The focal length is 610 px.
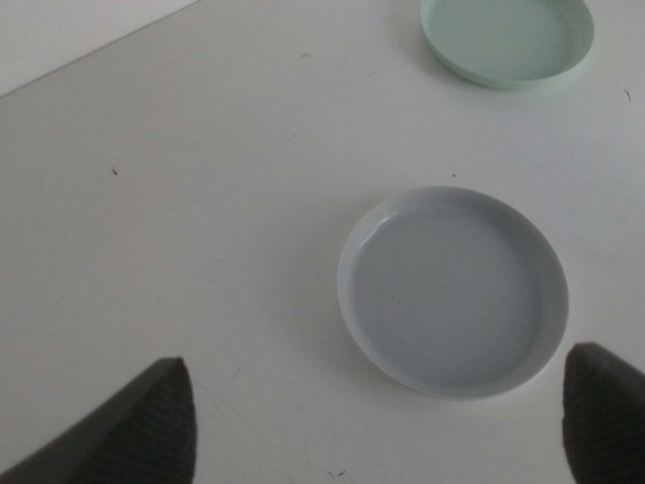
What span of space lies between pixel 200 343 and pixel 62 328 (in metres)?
0.109

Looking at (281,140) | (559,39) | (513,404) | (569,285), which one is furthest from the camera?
(559,39)

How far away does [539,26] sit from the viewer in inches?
26.71

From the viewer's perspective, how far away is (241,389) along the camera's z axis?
46.5 centimetres

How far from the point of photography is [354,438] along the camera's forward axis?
44.2cm

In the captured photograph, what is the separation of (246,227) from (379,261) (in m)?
0.122

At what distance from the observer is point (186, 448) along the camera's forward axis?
11.5 centimetres

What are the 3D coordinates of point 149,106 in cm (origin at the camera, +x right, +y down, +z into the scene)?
(-17.0, -13.4, 62.0)

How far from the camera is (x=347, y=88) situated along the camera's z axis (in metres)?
0.636

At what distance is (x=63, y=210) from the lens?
0.556 meters

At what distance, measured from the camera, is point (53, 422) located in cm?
45.6

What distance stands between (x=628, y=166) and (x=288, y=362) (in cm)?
37.7

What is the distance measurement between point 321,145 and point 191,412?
0.492 m

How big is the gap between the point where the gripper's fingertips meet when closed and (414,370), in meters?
0.352

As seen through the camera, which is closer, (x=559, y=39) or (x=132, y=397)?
(x=132, y=397)

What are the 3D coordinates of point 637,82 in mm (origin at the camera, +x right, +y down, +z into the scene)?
(338, -171, 634)

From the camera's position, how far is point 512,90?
629 millimetres

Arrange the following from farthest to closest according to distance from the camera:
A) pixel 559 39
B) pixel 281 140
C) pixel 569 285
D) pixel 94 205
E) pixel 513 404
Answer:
pixel 559 39 > pixel 281 140 > pixel 94 205 > pixel 569 285 > pixel 513 404

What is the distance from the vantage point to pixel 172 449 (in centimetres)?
10.8

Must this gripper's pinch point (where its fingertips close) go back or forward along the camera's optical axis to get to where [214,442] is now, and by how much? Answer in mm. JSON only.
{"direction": "forward", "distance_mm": 327}

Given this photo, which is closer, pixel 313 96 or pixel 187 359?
pixel 187 359

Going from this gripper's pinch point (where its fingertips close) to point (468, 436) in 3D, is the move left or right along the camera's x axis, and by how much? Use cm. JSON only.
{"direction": "right", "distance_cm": 9.4}

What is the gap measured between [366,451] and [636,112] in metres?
0.444

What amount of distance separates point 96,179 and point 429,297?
320 mm

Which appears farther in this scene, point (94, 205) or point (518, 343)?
point (94, 205)

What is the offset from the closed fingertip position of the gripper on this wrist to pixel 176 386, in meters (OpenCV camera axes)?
(-0.039, -0.004, -0.008)

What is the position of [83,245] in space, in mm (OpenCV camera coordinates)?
(-201, 3, 536)
